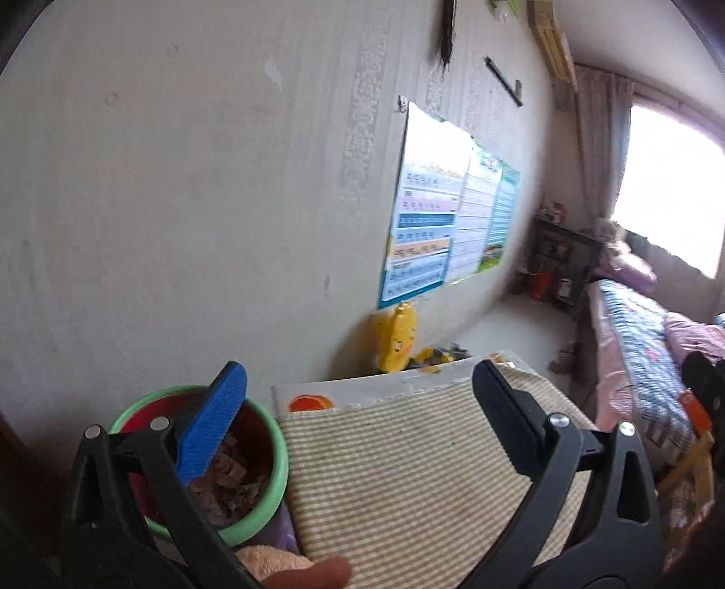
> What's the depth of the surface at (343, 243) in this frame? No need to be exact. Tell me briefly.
Around 0.63 metres.
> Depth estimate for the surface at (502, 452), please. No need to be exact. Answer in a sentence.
I'd estimate 0.33 metres.
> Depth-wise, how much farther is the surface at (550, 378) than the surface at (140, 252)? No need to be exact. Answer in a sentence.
My estimate is 0.86 metres.
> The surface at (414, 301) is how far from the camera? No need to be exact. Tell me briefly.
0.97 metres, roughly.
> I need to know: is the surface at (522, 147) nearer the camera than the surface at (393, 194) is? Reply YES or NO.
NO
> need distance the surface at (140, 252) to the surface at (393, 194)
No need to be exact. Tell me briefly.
Straight line: 0.58 metres.
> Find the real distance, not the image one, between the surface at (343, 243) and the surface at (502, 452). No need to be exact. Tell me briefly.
About 0.53 metres.
